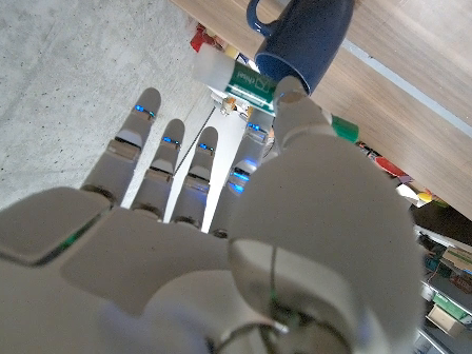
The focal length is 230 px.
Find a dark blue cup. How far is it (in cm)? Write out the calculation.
Location: (296, 54)
Endpoints: (247, 7), (341, 42)
Size in the image = √((341 − 247)² + (42 − 7)²) = 100 px
Real size ≈ 11.2 cm
Distance from the camera = focal length × real size / size in the image = 230 × 11.2 / 100 = 25.8 cm
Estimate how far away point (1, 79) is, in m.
0.371
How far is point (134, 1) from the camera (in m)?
0.536
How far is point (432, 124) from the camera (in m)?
0.366
